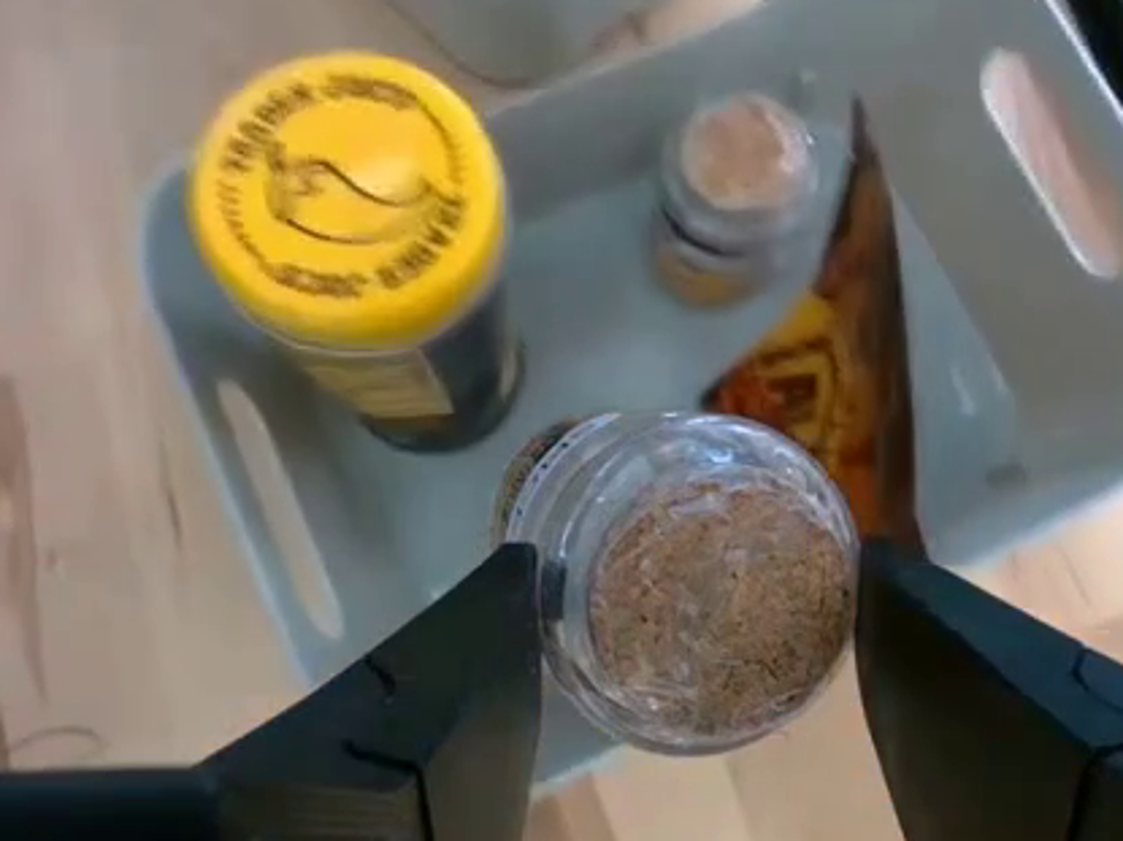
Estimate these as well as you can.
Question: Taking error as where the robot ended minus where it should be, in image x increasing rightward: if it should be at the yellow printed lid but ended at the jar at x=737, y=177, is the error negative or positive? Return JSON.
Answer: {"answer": "positive"}

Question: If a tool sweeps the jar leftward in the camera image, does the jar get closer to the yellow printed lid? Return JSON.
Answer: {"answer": "yes"}

